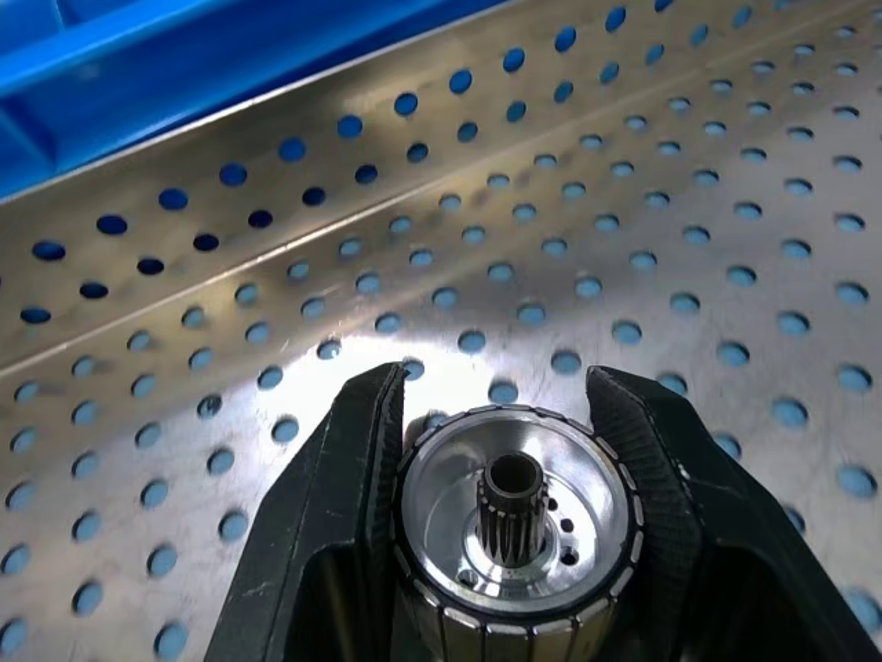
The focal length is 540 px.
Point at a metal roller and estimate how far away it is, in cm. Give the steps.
Pixel: (513, 517)
Edges: (396, 533), (641, 533)
Apparent span = 641 - 396 = 245 px
Actual span ≈ 3.3 cm
Distance = focal length * actual span / apparent span = 540 * 3.3 / 245 = 7.3 cm
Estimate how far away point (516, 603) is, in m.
0.069
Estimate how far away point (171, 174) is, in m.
0.128
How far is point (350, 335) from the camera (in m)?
0.139
